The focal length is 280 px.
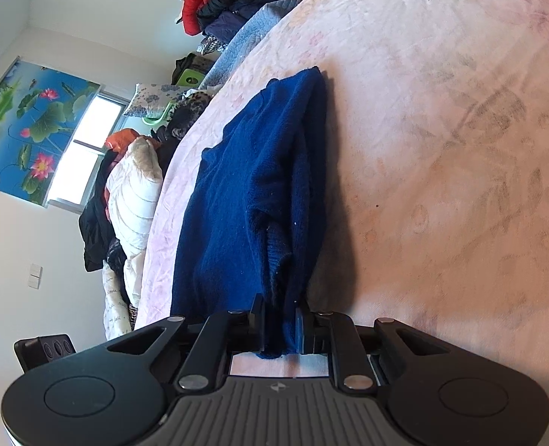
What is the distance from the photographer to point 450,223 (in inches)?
4.01

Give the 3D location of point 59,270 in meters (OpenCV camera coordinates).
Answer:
(-1.570, 0.327, 1.562)

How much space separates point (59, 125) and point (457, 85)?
2.598 metres

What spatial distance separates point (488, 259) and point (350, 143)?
11.3cm

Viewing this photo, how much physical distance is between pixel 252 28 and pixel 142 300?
718 millimetres

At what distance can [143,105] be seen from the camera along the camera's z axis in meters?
1.856

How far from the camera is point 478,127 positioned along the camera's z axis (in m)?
0.097

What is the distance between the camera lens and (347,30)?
21.2cm

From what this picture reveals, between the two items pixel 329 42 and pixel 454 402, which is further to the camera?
pixel 329 42

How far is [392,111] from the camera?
0.146 meters

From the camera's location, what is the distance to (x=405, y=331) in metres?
0.076

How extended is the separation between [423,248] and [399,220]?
0.067 feet

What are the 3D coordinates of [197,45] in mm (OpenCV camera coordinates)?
(-685, -1585, 2036)

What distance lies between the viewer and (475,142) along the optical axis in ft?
0.321

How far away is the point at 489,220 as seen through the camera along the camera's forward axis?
87 millimetres

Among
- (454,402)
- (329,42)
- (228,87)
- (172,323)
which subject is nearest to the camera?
(454,402)

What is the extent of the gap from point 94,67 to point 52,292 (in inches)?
80.15

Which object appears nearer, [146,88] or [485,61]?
[485,61]

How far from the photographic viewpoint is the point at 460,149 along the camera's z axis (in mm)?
104

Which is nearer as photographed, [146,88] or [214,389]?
[214,389]

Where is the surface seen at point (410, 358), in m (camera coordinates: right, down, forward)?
(0.036, 0.035, 0.060)

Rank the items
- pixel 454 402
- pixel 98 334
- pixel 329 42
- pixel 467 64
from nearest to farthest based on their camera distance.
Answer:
1. pixel 454 402
2. pixel 467 64
3. pixel 329 42
4. pixel 98 334

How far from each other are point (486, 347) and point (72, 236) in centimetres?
225.9
